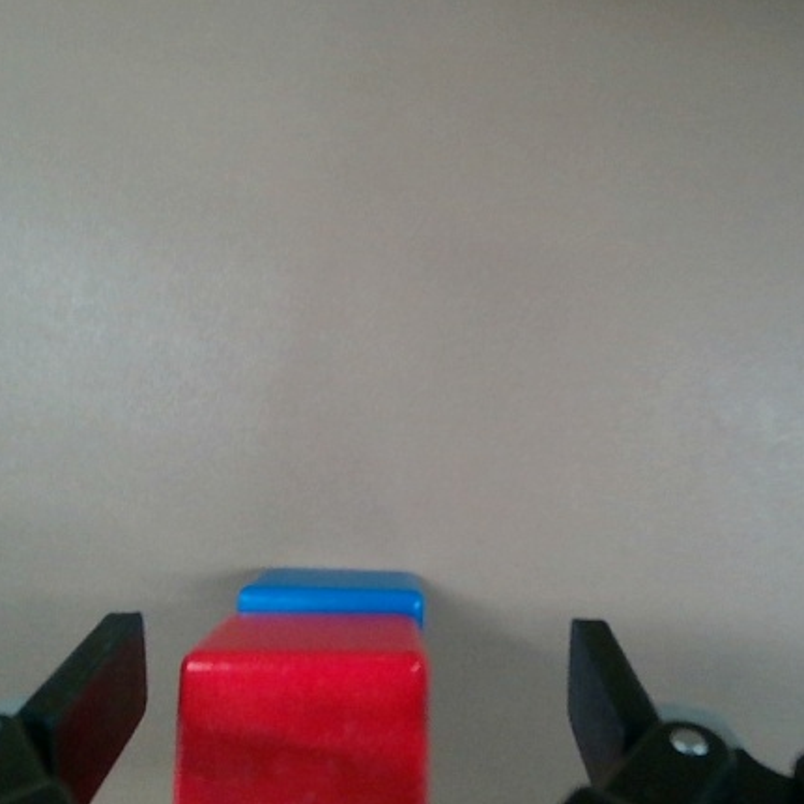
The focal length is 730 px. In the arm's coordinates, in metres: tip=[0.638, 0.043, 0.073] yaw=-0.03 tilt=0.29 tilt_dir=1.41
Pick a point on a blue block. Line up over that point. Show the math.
Blue block: at (333, 595)
Spot straight below the gripper: (364, 636)
Offset right in the image ~ -0.008 m
Offset up in the image ~ 0.006 m
Image right, in the arm's axes = (cos(yaw), sin(yaw)) = (cos(-0.03), sin(-0.03)) = (1.000, -0.030)
Image up, in the arm's axes = (-sin(yaw), cos(yaw)) = (0.030, 1.000)
Move = offset right * image right + offset up * image up = -0.008 * (1.000, -0.030) + 0.006 * (0.030, 1.000) = (-0.008, 0.006) m
Target = tip + move = (0.638, 0.043) + (-0.008, 0.006) = (0.630, 0.049) m
Distance to move = sqrt((-0.008)**2 + 0.006**2) = 0.010 m
Lined up before the move (within 0.02 m)? 0.010 < 0.02, so yes
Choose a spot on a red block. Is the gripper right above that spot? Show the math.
Red block: at (307, 726)
Spot straight below the gripper: (364, 636)
Offset right in the image ~ -0.011 m
Offset up in the image ~ -0.013 m
Image right, in the arm's axes = (cos(yaw), sin(yaw)) = (cos(-0.03), sin(-0.03)) = (1.000, -0.030)
Image up, in the arm's axes = (-sin(yaw), cos(yaw)) = (0.030, 1.000)
Move = offset right * image right + offset up * image up = -0.011 * (1.000, -0.030) + (-0.013) * (0.030, 1.000) = (-0.011, -0.013) m
Target = tip + move = (0.638, 0.043) + (-0.011, -0.013) = (0.627, 0.030) m
Distance to move = sqrt((-0.011)**2 + (-0.013)**2) = 0.017 m
Lined up (within 0.02 m)? 0.017 < 0.02, so yes
